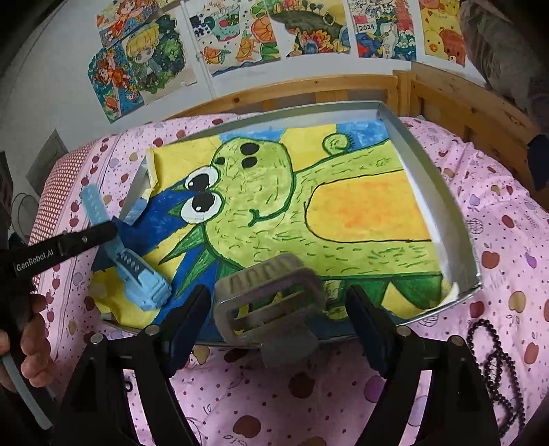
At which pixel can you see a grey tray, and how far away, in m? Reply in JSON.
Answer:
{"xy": [425, 178], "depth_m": 0.165}

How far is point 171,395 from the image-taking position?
42 mm

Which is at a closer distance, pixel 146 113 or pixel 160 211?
pixel 160 211

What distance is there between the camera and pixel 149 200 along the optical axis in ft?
0.840

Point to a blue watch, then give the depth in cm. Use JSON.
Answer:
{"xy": [137, 274], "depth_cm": 16.5}

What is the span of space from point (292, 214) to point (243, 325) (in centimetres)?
11.2

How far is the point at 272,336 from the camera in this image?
11.5cm

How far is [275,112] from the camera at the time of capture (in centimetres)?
24.0

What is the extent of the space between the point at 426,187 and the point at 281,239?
0.153 m

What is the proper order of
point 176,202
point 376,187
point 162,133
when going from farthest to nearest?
point 162,133
point 176,202
point 376,187

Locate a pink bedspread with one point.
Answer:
(497,219)

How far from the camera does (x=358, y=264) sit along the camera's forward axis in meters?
0.160

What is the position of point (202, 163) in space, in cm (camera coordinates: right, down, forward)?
(-9.7, -9.0, 26.0)

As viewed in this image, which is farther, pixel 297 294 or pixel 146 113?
pixel 146 113

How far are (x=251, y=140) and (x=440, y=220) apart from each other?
237 mm

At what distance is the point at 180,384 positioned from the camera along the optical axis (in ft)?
0.415

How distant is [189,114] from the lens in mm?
663

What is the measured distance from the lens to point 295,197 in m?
0.206

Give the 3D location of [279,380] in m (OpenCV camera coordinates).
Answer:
(0.002, 0.100, 0.116)

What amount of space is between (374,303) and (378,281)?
19 millimetres

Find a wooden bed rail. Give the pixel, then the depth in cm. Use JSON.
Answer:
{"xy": [308, 89], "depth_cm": 59.5}

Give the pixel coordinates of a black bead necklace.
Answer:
(497, 363)

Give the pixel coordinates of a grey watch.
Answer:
(268, 302)
